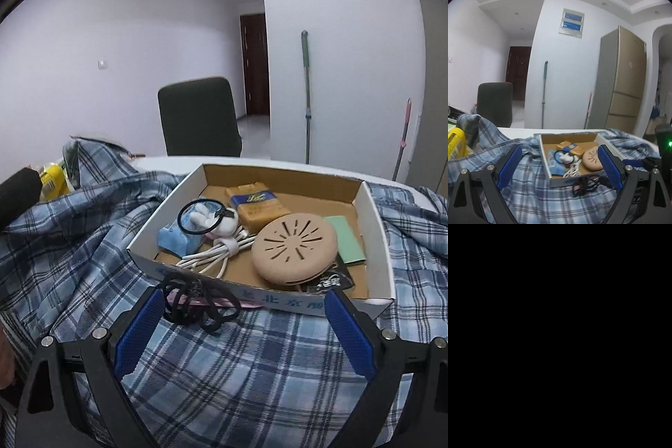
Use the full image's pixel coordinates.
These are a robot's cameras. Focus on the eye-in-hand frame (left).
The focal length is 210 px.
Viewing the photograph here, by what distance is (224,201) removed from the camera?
0.298 metres

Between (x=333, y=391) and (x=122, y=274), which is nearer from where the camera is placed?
(x=333, y=391)

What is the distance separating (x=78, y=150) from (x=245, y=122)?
389.4 cm

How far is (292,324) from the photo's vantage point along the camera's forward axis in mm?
158

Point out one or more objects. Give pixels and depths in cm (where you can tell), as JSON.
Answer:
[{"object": "blue packet", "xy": [173, 239], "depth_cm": 22.0}, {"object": "orange pack", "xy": [259, 203], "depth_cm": 24.3}, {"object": "blue plaid shirt", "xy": [243, 372], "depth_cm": 13.2}, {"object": "mop", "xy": [307, 89], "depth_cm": 98.7}, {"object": "tan round pouch", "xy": [293, 248], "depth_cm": 17.7}, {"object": "black hair tie", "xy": [202, 217]}]

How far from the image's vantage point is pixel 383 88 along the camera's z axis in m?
0.746

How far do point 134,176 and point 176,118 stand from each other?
0.774 meters

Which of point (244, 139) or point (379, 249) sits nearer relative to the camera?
point (379, 249)

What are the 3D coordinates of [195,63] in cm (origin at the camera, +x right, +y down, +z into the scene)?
(-42.0, -208.9, 215.9)

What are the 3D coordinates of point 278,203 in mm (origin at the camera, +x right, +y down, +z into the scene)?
(63, -24, 238)

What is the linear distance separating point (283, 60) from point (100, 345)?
54.62 inches

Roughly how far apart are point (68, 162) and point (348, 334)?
0.412 metres

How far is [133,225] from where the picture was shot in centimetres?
25.0

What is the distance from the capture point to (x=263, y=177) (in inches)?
11.50

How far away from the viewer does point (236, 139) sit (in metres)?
1.129

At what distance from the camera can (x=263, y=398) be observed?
11.3 cm

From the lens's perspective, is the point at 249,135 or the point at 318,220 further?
the point at 249,135

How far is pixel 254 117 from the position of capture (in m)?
3.691
